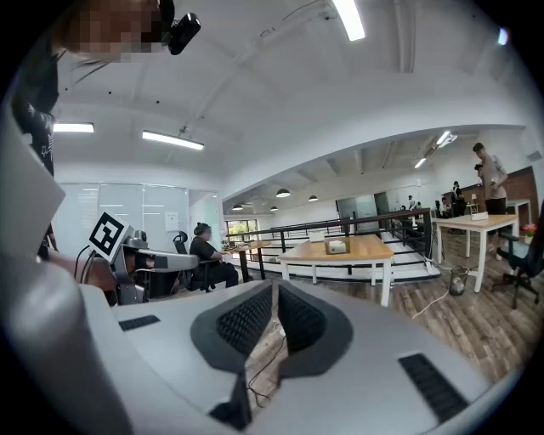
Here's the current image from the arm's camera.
Along the camera's viewing axis, the spot at pixel (214, 146) is 3.5 meters out.
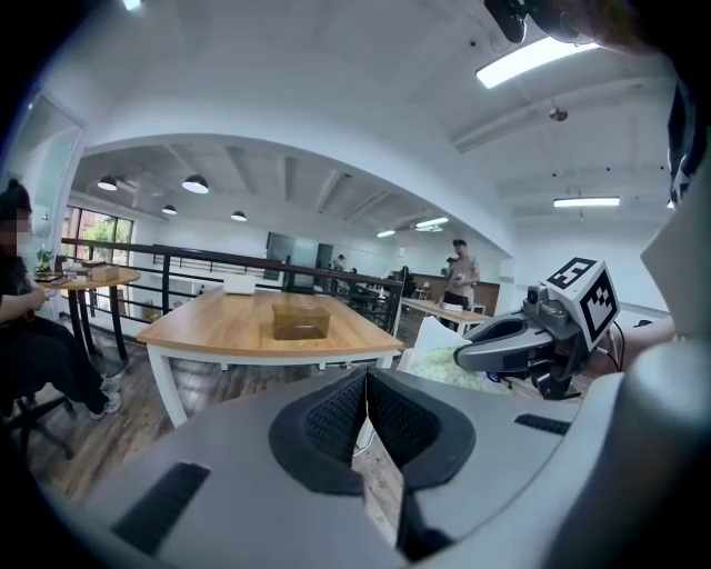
Along the camera's viewing axis, the spot at pixel (314, 229) is 6.6 meters out.
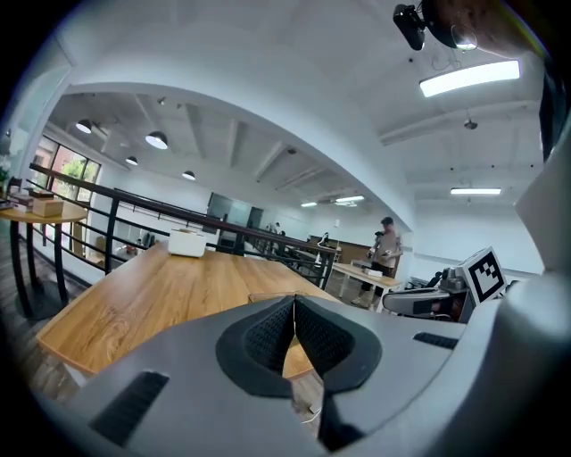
Along the camera's viewing axis, the spot at pixel (356, 243) is 5.4 meters out.
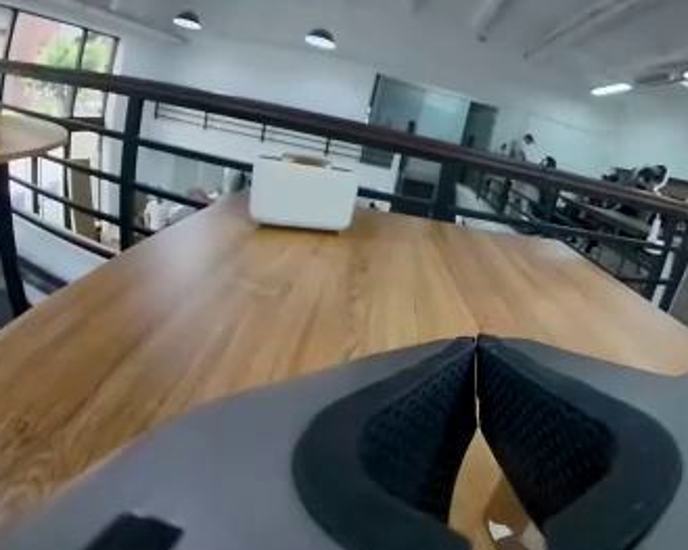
Along the camera's viewing axis, the spot at pixel (498, 67) is 4.6 meters out.
